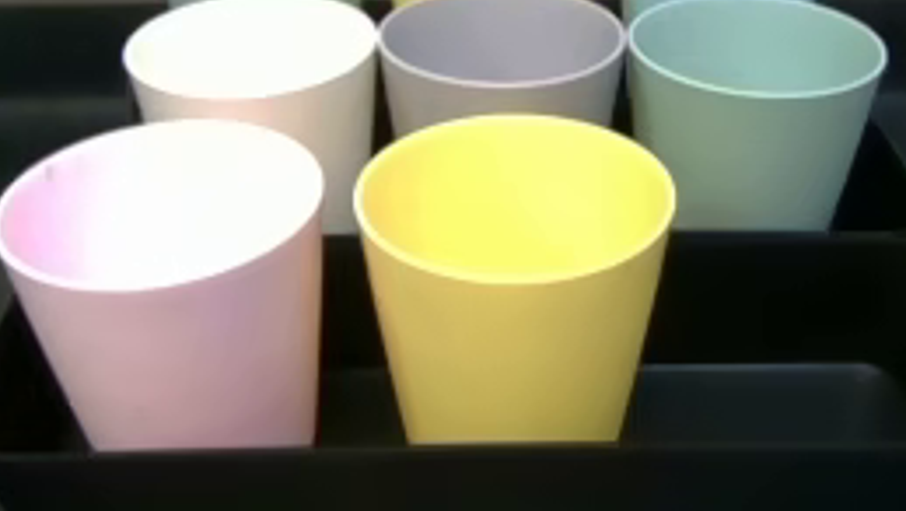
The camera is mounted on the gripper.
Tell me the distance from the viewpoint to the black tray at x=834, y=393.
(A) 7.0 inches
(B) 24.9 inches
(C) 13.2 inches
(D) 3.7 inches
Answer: C
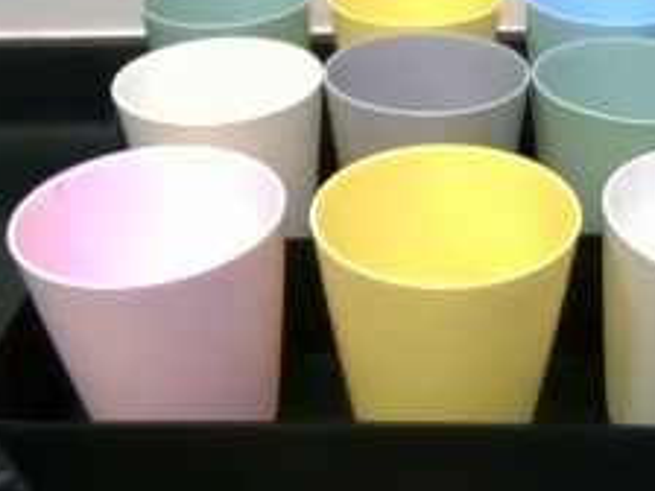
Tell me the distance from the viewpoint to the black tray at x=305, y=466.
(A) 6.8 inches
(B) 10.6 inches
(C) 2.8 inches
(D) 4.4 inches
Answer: B
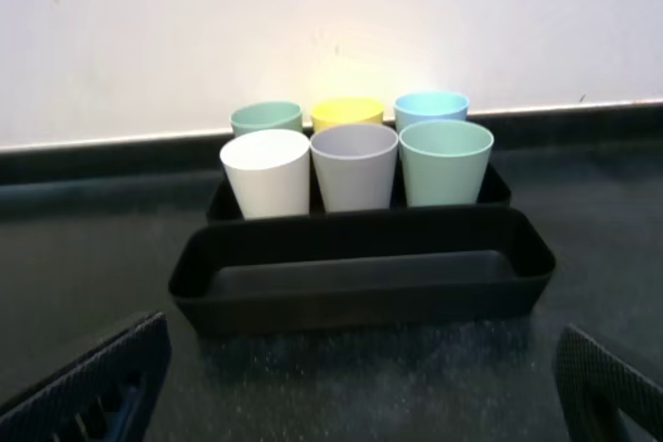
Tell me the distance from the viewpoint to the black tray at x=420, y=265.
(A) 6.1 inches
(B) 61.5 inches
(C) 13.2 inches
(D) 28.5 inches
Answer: C
